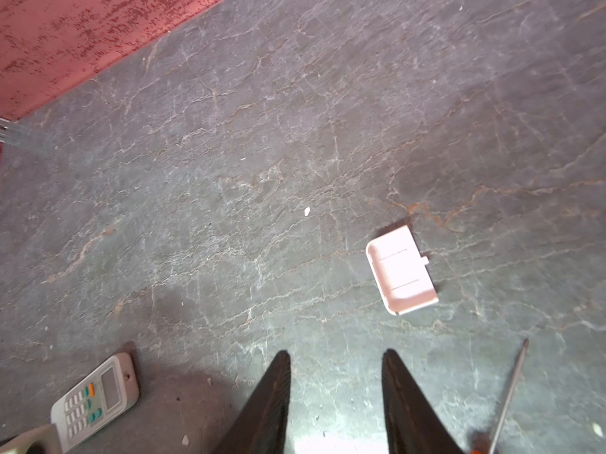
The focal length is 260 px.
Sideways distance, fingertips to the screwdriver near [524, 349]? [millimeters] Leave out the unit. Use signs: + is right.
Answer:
125
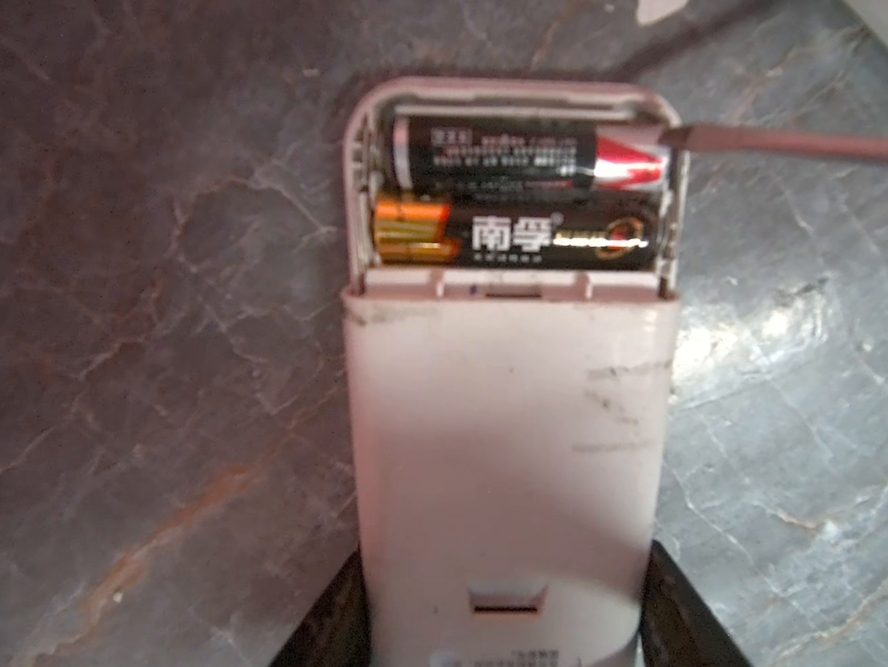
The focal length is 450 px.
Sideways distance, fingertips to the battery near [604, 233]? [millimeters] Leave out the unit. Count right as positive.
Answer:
17
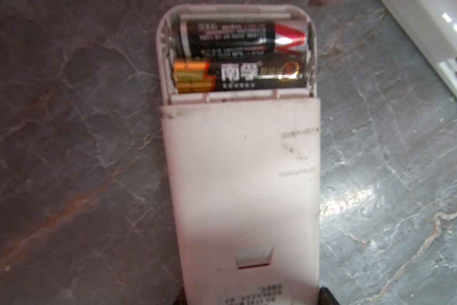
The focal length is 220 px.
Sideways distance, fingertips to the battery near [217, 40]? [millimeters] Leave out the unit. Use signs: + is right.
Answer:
-11
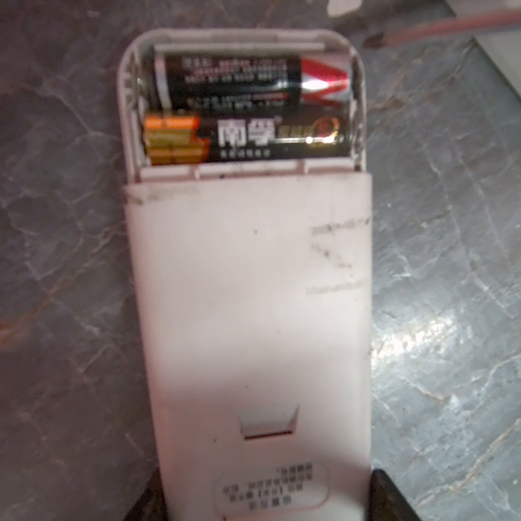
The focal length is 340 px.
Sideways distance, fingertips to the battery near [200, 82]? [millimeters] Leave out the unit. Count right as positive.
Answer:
-13
